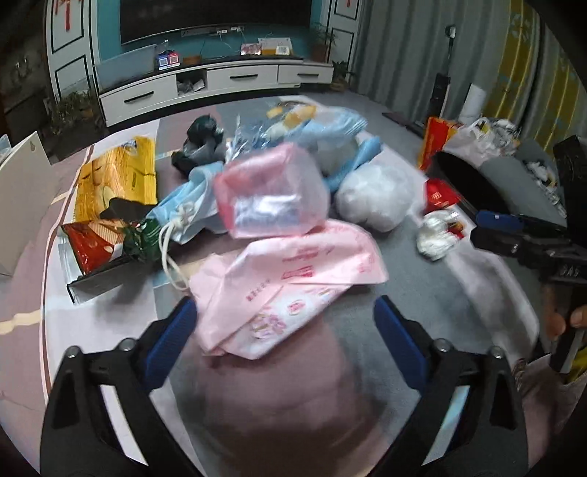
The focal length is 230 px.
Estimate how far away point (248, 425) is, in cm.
10.7
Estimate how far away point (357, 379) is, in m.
0.13
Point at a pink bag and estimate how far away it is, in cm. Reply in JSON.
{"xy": [290, 283], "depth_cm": 13.8}
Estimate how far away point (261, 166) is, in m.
0.14
